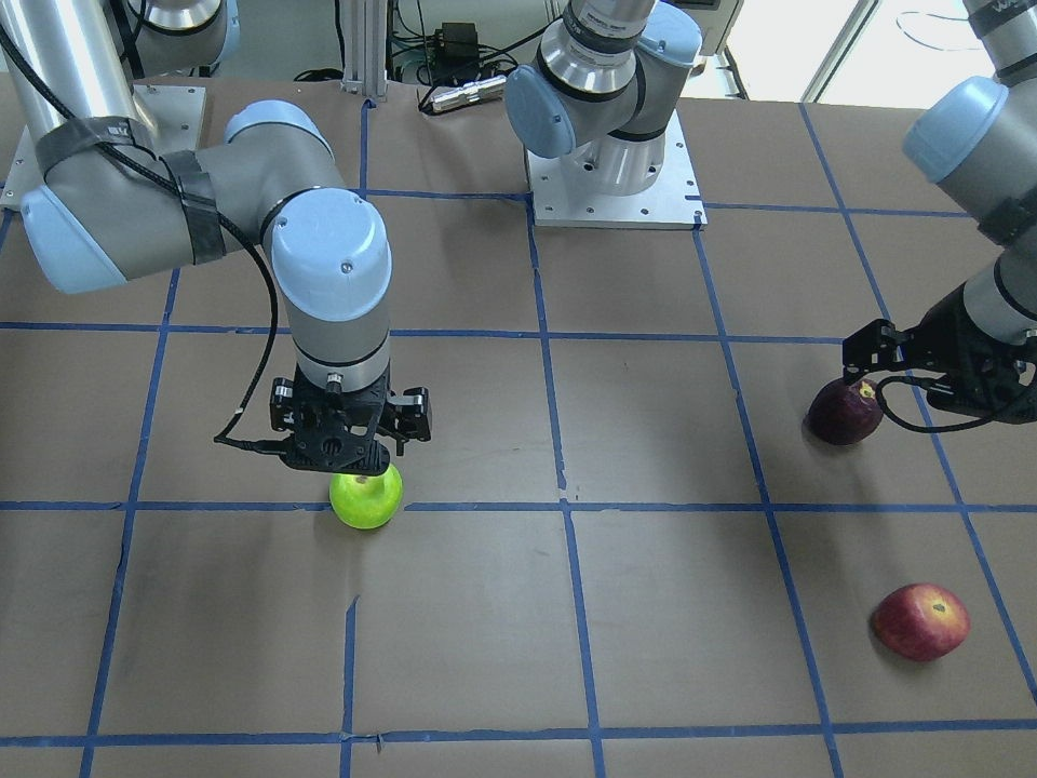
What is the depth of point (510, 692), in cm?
76.4
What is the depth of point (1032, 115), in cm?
55.7
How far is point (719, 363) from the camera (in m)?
0.977
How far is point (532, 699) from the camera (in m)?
0.758
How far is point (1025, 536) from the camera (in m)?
0.870
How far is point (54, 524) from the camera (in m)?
0.828
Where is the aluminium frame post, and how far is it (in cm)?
(364, 21), 108.8 cm
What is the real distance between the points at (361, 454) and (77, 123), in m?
0.305
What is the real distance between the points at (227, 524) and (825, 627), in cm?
65.9
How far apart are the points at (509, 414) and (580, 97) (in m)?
0.378
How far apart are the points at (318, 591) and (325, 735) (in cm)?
14.1
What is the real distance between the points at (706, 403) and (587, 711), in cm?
40.7
